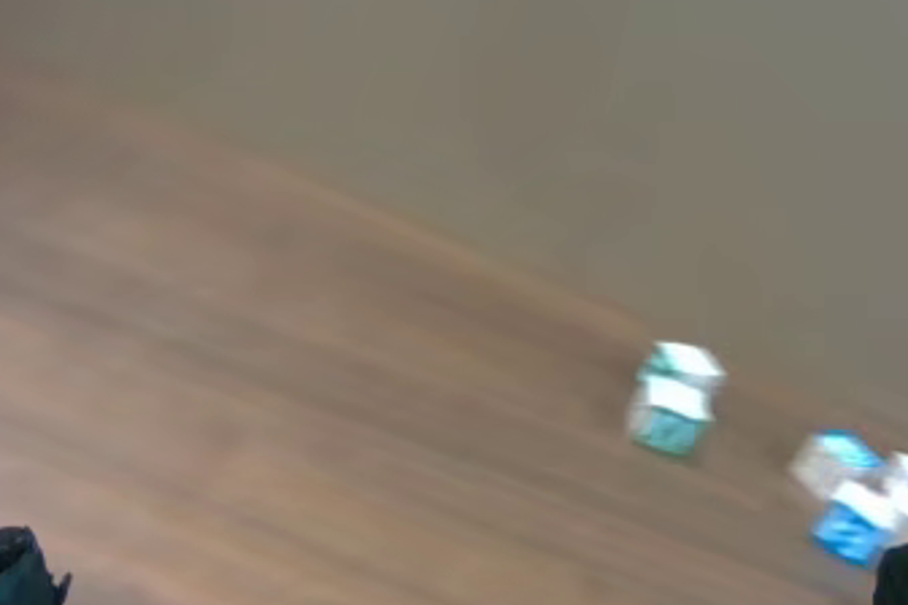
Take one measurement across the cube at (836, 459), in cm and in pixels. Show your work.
Actual size ~ 4.3 cm
Endpoints: (808, 488), (858, 438)
Size in pixels = sqrt((858 - 808)**2 + (488 - 438)**2) = 71 px
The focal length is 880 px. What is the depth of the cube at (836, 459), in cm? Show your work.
Distance from the camera = focal length * actual size / size in pixels = 880 * 4.3 / 71 = 53.3 cm
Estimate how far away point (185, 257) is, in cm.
48.2
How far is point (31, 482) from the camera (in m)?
0.315
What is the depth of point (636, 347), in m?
0.613
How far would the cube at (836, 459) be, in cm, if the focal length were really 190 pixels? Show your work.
Distance from the camera = focal length * actual size / size in pixels = 190 * 4.3 / 71 = 11.5 cm
